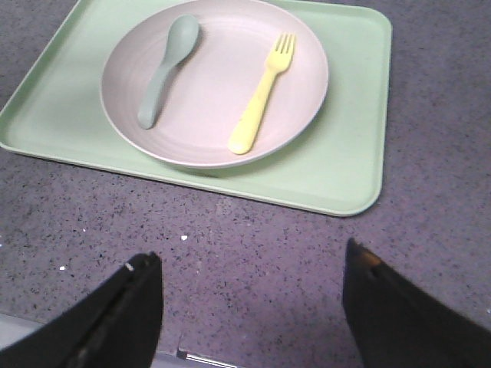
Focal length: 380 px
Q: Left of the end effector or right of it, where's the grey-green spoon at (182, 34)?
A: For the grey-green spoon at (182, 34), it's left.
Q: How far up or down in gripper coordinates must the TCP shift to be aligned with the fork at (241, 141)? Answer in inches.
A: It's 1 in down.
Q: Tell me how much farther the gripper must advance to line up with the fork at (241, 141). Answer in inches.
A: 10 in from the fingertips.
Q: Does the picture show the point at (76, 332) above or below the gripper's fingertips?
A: The point at (76, 332) appears below the gripper's fingertips in the picture.
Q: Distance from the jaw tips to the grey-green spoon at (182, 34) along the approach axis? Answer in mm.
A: The grey-green spoon at (182, 34): 361 mm.
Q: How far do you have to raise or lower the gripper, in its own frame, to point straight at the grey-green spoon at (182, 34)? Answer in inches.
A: Go 3 in up.
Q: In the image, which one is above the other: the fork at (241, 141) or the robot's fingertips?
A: The fork at (241, 141) appears above the robot's fingertips in the image.
